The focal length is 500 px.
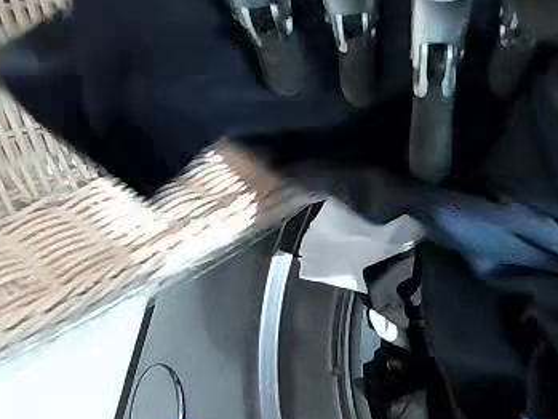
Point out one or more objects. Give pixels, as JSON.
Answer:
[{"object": "blue cloth", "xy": [152, 91]}]

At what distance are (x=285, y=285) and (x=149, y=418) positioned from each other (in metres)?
0.252

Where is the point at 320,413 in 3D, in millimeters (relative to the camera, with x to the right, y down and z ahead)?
(38, 183, 447)

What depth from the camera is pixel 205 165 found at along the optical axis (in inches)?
12.12

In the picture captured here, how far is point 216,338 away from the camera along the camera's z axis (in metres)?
0.544

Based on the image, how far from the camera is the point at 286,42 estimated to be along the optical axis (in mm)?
133

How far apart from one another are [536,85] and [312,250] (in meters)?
0.272

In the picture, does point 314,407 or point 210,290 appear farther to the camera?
point 210,290

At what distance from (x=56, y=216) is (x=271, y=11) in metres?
0.190

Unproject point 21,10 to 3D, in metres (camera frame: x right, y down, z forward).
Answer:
(-0.109, -0.086, 0.249)

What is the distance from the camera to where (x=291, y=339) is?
483 millimetres

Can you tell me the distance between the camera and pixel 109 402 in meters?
0.665

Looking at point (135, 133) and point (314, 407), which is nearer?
point (135, 133)

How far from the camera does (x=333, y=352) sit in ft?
1.472

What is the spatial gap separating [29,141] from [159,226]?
70mm

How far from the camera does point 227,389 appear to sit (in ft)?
1.688

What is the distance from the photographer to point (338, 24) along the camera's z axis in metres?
0.135

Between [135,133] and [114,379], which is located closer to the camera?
[135,133]
